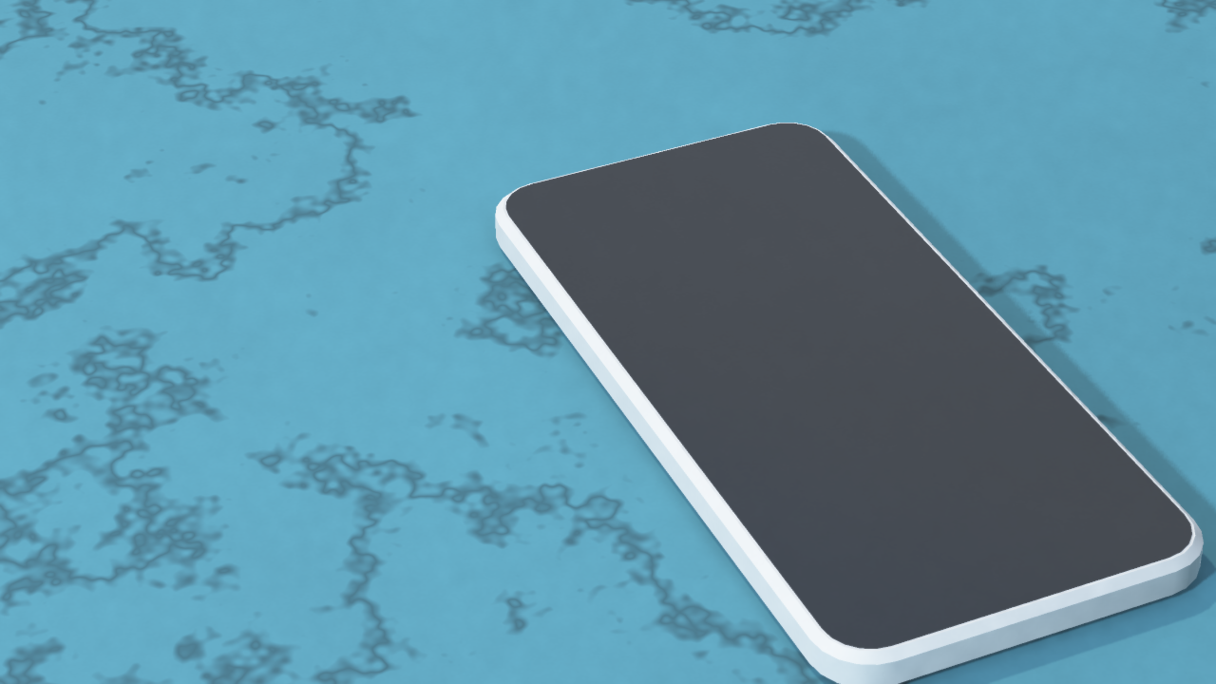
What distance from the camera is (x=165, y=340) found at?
21.43 inches

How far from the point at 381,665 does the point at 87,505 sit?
0.07 metres

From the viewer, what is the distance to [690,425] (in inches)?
20.09

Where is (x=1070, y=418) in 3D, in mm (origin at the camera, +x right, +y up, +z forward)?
(80, -13, 511)

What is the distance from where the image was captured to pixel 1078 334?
1.788 ft

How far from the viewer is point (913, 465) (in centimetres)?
50.1

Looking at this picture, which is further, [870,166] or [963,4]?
[963,4]

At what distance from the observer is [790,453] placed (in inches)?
19.84

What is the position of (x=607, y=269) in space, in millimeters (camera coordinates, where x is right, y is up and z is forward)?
(0, 13, 548)

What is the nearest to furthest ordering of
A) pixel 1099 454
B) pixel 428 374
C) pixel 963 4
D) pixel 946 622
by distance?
pixel 946 622 → pixel 1099 454 → pixel 428 374 → pixel 963 4

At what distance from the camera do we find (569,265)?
549 millimetres

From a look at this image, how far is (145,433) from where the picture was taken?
52.2 centimetres

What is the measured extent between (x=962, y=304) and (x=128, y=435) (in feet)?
0.50

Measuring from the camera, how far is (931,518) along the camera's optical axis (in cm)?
49.0

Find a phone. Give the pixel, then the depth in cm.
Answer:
(844,405), 51.5 cm

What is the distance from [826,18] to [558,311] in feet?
0.42

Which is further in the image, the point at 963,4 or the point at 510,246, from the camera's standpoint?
the point at 963,4

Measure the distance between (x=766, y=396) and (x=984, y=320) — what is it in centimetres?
4.6
